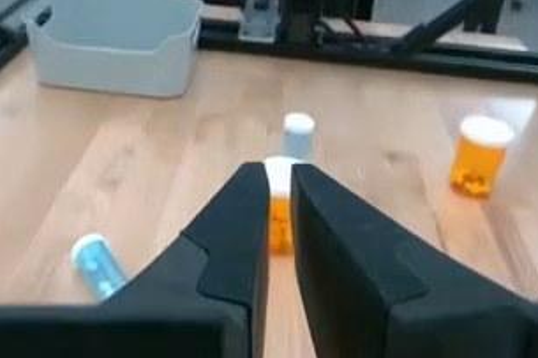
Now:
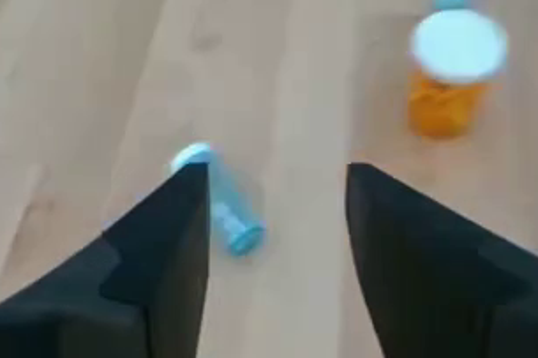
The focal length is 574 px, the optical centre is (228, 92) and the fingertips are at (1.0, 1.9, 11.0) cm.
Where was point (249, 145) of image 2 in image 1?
[136, 249]
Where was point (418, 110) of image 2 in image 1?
[270, 233]
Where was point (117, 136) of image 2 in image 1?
[30, 235]
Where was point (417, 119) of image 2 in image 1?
[269, 238]
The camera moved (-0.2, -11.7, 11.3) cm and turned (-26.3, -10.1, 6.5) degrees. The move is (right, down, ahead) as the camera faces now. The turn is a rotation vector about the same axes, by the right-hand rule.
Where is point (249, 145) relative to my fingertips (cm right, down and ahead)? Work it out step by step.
Same point in image 1: (136, 249)
Lens distortion: small
Without the rotation = (136, 249) rotated by (26.3, 10.1, -6.5) degrees = (243, -17)
Parallax in y = -17 - 145 = -162 px
Pixels from centre = -17 - 92 = -109 px
Depth = (focal length * move down - pixels from centre * move ahead) / parallax = (574 * (-11.7) - (-109) * 11.3) / (-162) = (-6715.8 - (-1231.7)) / (-162) = -5484.1 / (-162) = 33.9 cm
Right of the camera = (x - centre x) * depth / focal length = (249 - 228) * 33.9 / 574 = 1.2 cm
Down from the camera = (y - centre y) * depth / focal length = (145 - 92) * 33.9 / 574 = 3.1 cm
Offset = (right, down, depth) - fingertips = (1.2, 3.1, 33.9) - (1.0, 1.9, 11.0) = (0.2, 1.2, 22.9) cm
Between the fingers? no
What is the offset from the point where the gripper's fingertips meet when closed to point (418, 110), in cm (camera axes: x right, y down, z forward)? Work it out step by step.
Same point in image 1: (270, 233)
Lens distortion: small
Without the rotation = (270, 233) rotated by (26.3, 10.1, -6.5) degrees = (376, -47)
Parallax in y = -47 - 110 = -157 px
Pixels from centre = -47 - 92 = -139 px
Depth = (focal length * move down - pixels from centre * move ahead) / parallax = (574 * (-11.7) - (-139) * 11.3) / (-157) = (-6715.8 - (-1570.7)) / (-157) = -5145.1 / (-157) = 32.8 cm
Right of the camera = (x - centre x) * depth / focal length = (418 - 228) * 32.8 / 574 = 10.9 cm
Down from the camera = (y - centre y) * depth / focal length = (110 - 92) * 32.8 / 574 = 1.0 cm
Offset = (right, down, depth) - fingertips = (10.9, 1.0, 32.8) - (1.0, 1.9, 11.0) = (9.9, -0.9, 21.8) cm
Between the fingers? no
